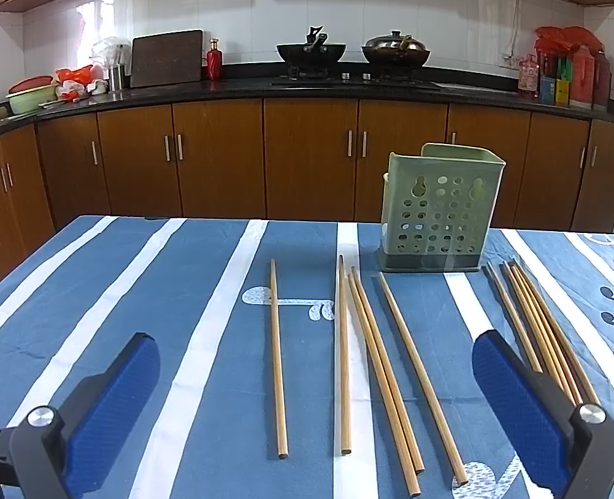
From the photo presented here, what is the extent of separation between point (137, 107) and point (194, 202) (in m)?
0.50

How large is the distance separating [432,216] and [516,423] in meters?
0.36

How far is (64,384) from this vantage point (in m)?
0.27

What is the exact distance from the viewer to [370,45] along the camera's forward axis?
155.0 cm

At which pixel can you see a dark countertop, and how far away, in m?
(381, 90), 1.405 m

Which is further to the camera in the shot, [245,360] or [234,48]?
[234,48]

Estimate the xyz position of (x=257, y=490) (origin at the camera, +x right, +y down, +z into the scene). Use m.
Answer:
(-0.034, 0.158, 0.210)

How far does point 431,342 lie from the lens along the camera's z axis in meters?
0.34

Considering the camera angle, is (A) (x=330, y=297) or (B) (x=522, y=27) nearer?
(A) (x=330, y=297)

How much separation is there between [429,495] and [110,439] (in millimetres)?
213

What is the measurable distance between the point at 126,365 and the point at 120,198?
5.790ft

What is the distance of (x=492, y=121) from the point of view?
1.44 m

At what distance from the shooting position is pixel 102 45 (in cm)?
171.5

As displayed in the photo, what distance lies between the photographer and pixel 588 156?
1.47 m

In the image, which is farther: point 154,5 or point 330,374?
point 154,5

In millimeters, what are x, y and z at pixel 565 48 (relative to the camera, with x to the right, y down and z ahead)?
(1442, -1114, 1518)

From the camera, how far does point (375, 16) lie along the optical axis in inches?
68.30

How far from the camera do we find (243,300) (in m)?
0.40
